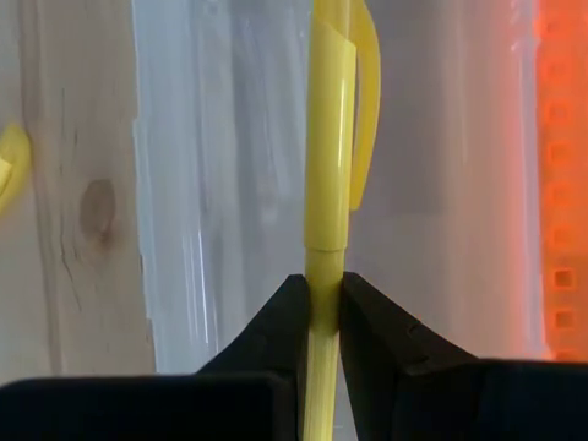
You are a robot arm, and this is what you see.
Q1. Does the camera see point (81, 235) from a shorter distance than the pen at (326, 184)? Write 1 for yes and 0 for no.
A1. 0

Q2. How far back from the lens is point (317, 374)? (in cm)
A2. approx. 9.9 cm

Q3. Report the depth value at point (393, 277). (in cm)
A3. approx. 17.0 cm

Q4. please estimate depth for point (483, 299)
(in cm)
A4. approx. 16.7 cm

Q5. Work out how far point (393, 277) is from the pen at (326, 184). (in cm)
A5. approx. 8.9 cm

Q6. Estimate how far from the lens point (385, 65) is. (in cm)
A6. approx. 16.7 cm

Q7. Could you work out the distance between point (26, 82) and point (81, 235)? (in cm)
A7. approx. 7.5 cm

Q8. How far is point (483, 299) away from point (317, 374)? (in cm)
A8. approx. 10.0 cm

